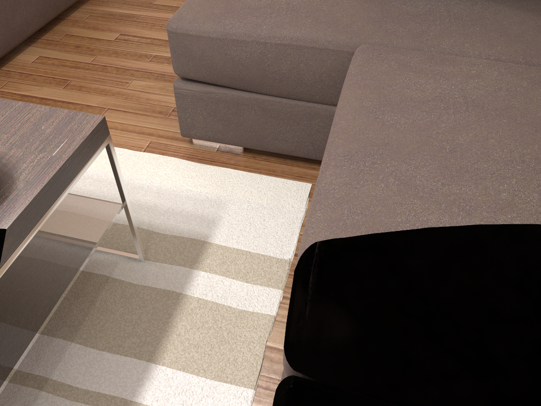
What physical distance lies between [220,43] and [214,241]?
2.15 feet

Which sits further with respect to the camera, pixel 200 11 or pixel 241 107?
pixel 241 107

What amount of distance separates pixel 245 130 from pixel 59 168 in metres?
0.89

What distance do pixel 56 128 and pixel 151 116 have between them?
3.35ft

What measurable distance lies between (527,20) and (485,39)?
0.62 feet

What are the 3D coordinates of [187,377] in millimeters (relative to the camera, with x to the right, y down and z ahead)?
(-219, 463, 1243)

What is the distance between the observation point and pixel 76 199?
1.33m

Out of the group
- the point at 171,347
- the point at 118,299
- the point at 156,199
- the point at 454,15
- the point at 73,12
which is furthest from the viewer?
the point at 73,12

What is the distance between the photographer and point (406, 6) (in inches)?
60.9

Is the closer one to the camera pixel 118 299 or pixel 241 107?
pixel 118 299

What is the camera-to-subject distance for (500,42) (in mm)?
1407

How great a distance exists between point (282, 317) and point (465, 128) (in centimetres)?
72

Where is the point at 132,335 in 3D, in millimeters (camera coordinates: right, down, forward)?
(-390, 375, 1324)

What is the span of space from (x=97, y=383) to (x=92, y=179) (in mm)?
812

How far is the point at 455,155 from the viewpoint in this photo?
3.27 feet

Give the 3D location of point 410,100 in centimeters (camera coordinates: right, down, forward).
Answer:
(35, -25, 116)

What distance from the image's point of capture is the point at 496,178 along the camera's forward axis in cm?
94

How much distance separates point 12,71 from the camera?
7.68ft

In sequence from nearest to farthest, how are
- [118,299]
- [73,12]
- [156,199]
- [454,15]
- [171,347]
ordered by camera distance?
[171,347]
[118,299]
[454,15]
[156,199]
[73,12]

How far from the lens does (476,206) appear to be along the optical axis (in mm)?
896

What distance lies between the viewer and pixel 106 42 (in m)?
2.56

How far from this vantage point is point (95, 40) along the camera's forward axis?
2.57m

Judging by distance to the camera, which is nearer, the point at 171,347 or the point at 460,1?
the point at 171,347
